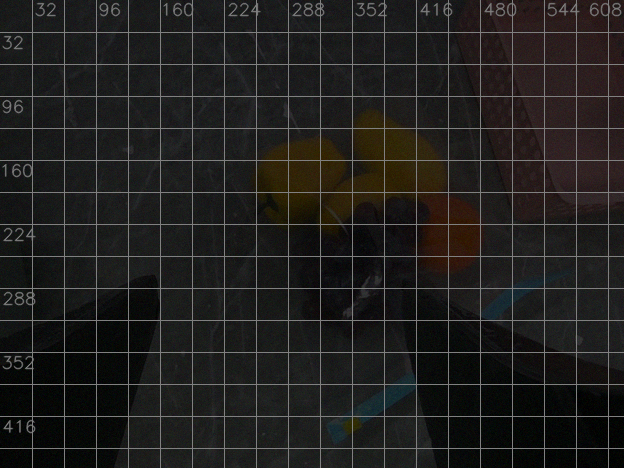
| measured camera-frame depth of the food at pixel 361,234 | 34.5 centimeters. |
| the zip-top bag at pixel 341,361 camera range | 39.8 centimeters. |
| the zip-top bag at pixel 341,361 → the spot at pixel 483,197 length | 23.8 centimeters. |
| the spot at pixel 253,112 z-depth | 47.3 centimeters. |
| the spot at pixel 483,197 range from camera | 47.0 centimeters. |
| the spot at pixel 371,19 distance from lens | 53.6 centimeters. |
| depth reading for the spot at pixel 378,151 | 42.3 centimeters. |
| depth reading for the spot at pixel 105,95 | 46.0 centimeters. |
